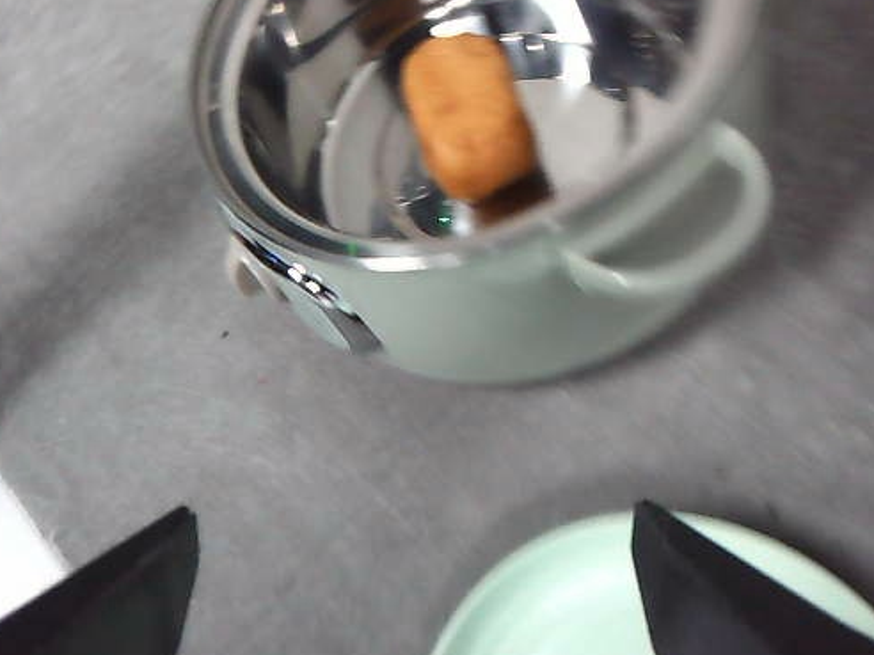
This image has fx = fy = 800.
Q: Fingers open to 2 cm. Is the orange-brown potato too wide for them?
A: Yes
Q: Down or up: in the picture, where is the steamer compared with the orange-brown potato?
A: Down
